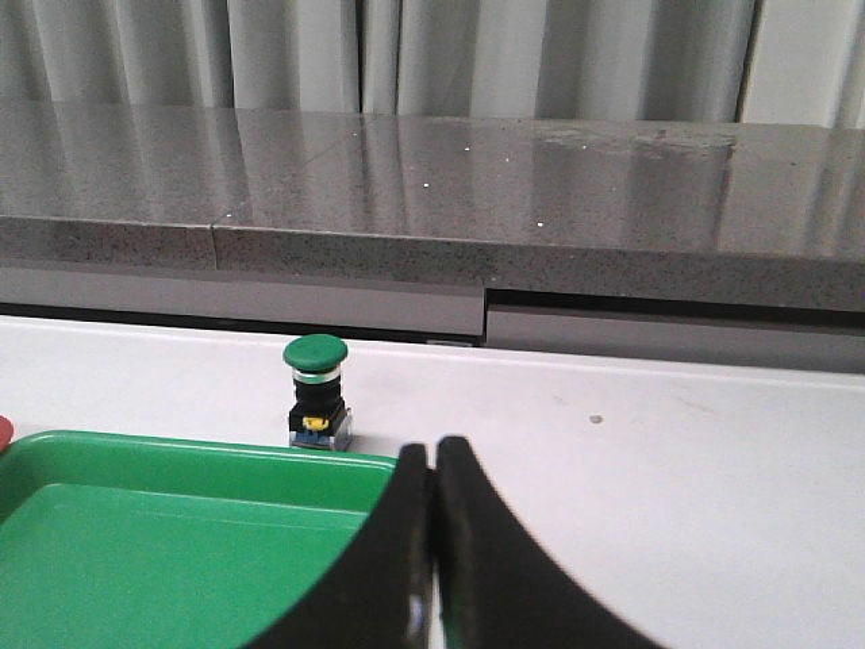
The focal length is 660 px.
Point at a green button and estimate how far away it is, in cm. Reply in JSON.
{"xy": [316, 352], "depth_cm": 39.4}
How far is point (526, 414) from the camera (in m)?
0.472
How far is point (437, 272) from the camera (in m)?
0.529
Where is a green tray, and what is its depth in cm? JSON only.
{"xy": [142, 541], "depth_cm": 35.6}
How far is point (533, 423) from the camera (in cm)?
46.2
